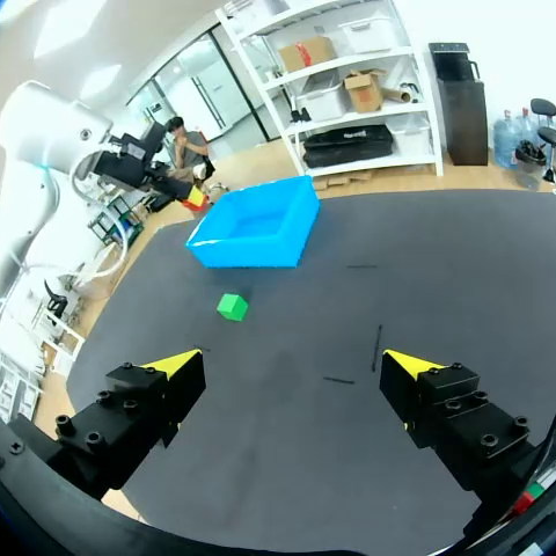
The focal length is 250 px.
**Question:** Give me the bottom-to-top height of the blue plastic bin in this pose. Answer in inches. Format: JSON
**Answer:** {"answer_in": 2.9}

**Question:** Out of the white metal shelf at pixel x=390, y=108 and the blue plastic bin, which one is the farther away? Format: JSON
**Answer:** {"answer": "white metal shelf"}

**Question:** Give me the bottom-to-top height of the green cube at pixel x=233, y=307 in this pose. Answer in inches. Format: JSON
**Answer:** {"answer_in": 1.1}

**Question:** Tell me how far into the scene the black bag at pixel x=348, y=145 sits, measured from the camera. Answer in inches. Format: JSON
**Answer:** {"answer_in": 65.3}

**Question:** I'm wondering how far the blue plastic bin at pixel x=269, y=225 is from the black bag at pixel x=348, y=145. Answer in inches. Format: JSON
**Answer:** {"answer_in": 58.9}

